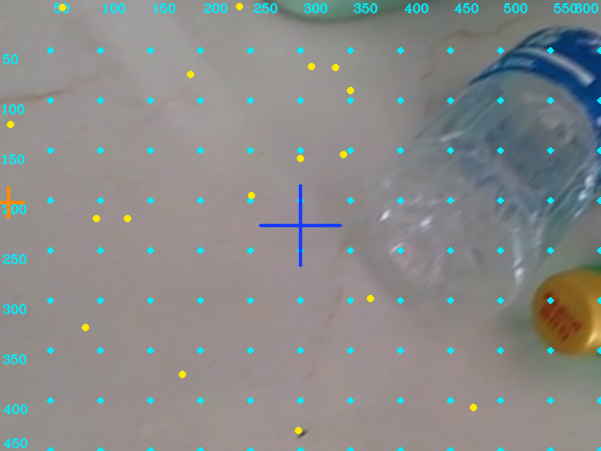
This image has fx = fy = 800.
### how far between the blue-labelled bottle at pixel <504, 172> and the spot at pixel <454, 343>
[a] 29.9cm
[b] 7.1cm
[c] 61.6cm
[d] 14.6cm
b

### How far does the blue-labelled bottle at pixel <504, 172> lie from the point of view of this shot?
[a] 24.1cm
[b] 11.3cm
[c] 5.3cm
a

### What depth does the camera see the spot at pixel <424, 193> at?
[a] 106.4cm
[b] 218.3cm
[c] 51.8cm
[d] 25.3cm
d

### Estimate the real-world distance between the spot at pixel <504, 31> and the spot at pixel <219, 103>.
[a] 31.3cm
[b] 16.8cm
b

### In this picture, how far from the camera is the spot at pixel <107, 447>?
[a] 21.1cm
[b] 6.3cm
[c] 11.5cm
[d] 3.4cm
a

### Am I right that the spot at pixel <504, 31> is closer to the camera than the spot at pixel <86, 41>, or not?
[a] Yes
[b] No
b

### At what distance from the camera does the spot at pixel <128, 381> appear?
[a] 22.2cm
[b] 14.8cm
a

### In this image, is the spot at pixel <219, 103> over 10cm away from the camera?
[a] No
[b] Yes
b

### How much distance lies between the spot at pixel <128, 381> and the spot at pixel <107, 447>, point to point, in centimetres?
1.9cm

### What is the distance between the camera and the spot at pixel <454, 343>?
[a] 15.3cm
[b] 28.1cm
b

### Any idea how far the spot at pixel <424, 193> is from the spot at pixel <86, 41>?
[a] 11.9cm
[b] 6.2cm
a

